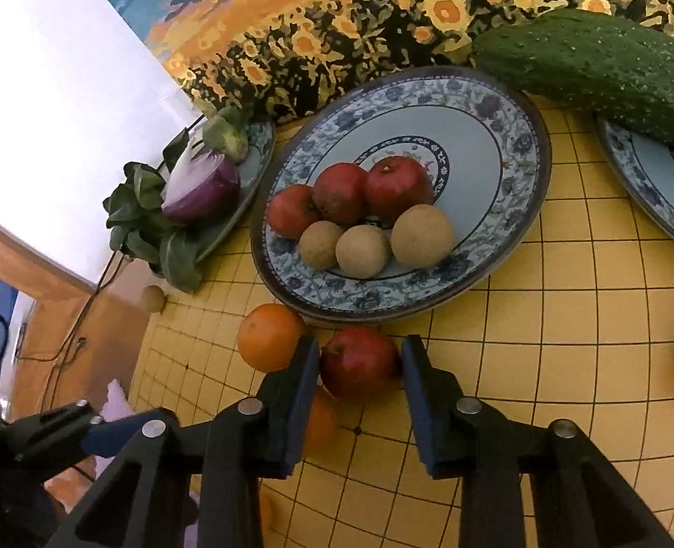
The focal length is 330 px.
Q: Say the depth of the dark red round fruit at x=360, y=362. I need it in mm.
A: 112 mm
Q: Say the depth of pixel x=126, y=260. I need it in mm.
A: 391 mm
Q: Say the depth of the large blue-and-white patterned plate at x=515, y=128. I need it in mm.
A: 134 mm
